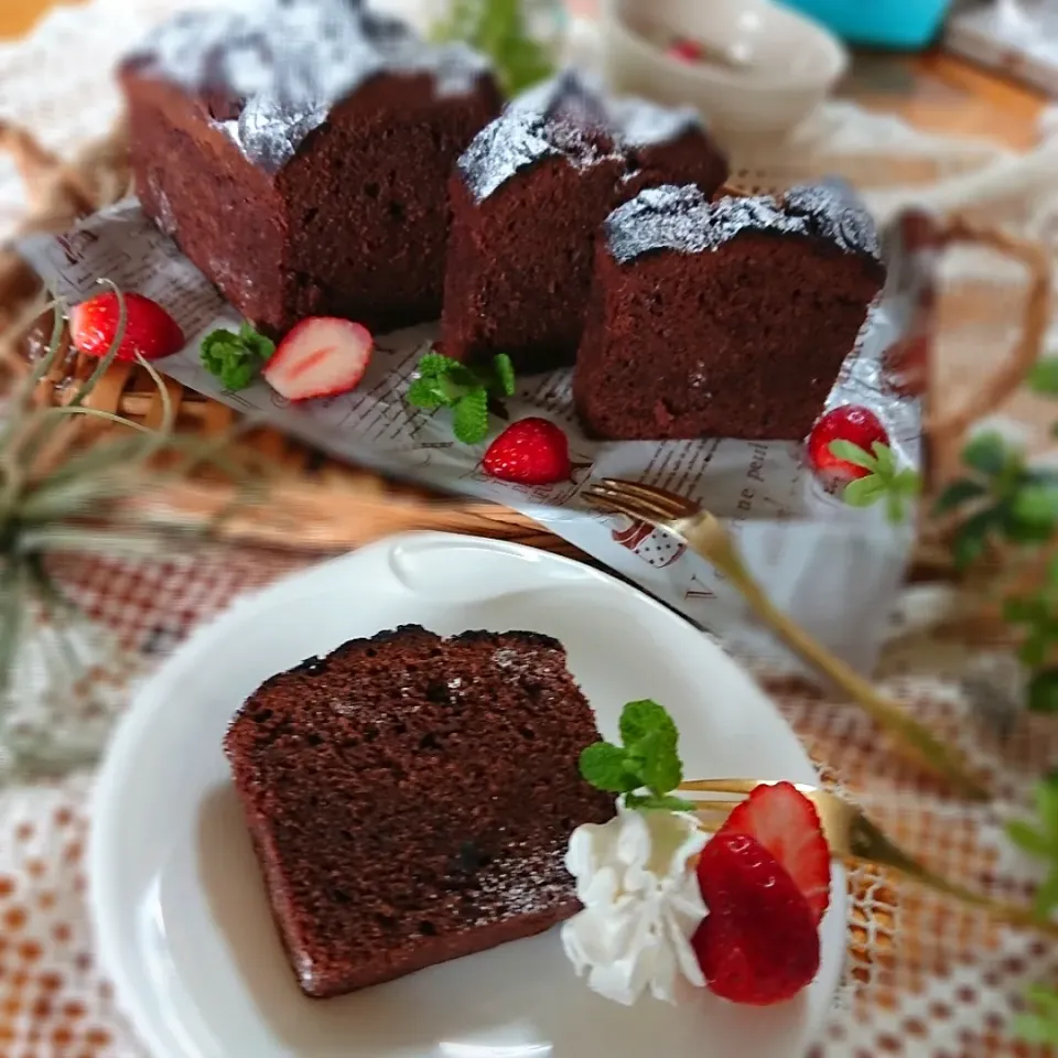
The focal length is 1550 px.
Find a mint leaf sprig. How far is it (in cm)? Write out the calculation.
Pixel: (639, 760)
Edges: (626, 704), (652, 809)
Size in pixels = √((652 - 626)² + (809 - 704)²) = 108 px
Physical size ≈ 2.3 cm
Depth = focal length · physical size / size in pixels = 1550 · 2.3 / 108 = 33.0 cm
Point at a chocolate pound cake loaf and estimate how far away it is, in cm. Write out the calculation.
Pixel: (413, 799)
Edges: (278, 921), (565, 667)
Size in pixels = √((565 - 278)² + (921 - 667)²) = 383 px
Physical size ≈ 8.5 cm
Depth = focal length · physical size / size in pixels = 1550 · 8.5 / 383 = 34.4 cm
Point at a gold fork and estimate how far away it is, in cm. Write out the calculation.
Pixel: (779, 624)
Edges: (607, 478), (984, 799)
Size in pixels = √((984 - 607)² + (799 - 478)²) = 495 px
Physical size ≈ 11.1 cm
Depth = focal length · physical size / size in pixels = 1550 · 11.1 / 495 = 34.8 cm
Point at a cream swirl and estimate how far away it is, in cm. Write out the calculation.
Pixel: (635, 905)
Edges: (630, 1004), (639, 812)
Size in pixels = √((639 - 630)² + (1004 - 812)²) = 192 px
Physical size ≈ 4.1 cm
Depth = focal length · physical size / size in pixels = 1550 · 4.1 / 192 = 33.1 cm
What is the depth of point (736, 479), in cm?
36.2
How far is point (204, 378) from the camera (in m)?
0.338
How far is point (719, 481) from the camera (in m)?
0.360
